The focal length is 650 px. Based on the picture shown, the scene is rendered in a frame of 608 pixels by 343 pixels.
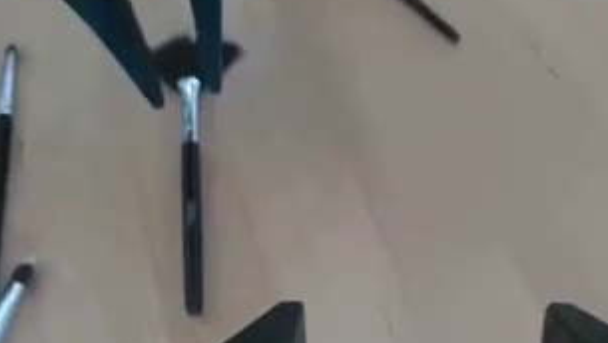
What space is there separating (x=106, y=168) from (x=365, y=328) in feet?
0.477

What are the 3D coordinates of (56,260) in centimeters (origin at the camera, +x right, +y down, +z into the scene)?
(-10.6, 3.9, 28.9)

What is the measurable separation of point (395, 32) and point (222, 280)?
0.533 feet

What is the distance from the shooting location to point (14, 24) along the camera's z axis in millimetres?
380

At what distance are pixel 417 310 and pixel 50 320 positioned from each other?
15.1 cm

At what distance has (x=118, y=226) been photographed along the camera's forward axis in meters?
0.296

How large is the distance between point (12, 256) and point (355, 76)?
0.589ft

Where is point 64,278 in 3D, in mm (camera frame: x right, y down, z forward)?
(-101, 46, 283)

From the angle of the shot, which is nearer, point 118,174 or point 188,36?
point 118,174

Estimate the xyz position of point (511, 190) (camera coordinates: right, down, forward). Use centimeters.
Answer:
(9.3, 0.9, 28.5)

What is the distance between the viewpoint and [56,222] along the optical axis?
301 millimetres

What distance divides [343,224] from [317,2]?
142 millimetres

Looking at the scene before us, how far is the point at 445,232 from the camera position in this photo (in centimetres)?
27.6

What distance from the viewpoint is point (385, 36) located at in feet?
1.140

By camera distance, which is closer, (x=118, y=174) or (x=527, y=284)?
(x=527, y=284)

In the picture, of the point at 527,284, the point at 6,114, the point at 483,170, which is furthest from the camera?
the point at 6,114

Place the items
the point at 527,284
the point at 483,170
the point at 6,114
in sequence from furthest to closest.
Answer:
the point at 6,114, the point at 483,170, the point at 527,284

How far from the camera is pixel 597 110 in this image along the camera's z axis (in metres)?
0.306

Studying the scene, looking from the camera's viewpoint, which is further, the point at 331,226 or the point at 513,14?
the point at 513,14

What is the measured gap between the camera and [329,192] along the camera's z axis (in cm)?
29.4

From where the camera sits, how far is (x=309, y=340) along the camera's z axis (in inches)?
10.02

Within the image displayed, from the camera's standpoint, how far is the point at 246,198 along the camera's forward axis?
0.297 m

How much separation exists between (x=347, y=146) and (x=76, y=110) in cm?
13.7
